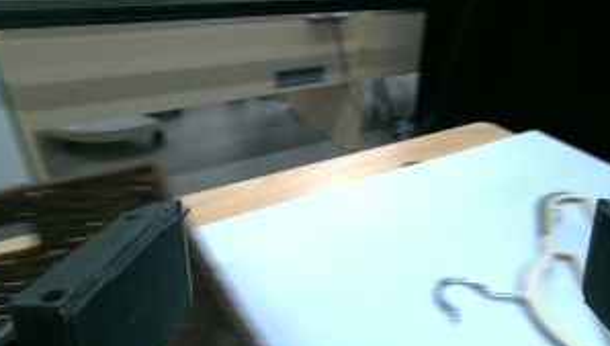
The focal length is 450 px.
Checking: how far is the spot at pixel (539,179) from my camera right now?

58.6 cm

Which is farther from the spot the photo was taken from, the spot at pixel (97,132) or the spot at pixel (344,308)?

the spot at pixel (97,132)

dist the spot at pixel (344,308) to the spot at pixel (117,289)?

33.3 cm

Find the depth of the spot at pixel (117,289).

7.1 cm

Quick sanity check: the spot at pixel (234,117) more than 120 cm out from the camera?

yes

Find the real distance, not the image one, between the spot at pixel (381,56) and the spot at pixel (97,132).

116.8 cm

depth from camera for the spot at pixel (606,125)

109.5 cm

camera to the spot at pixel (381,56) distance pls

181.1 cm

